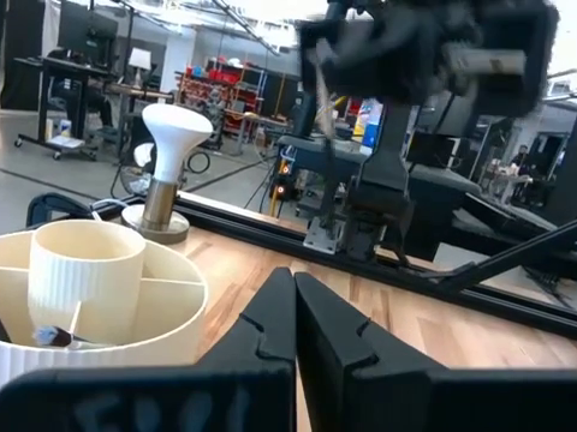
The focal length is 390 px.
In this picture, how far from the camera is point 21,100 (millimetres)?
4529 millimetres

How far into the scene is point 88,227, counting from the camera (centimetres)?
24.3 centimetres

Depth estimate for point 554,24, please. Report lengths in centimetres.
21.9 centimetres

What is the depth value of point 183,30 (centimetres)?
470.7 centimetres

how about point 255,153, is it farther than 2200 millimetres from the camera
yes

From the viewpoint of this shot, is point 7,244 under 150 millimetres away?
no

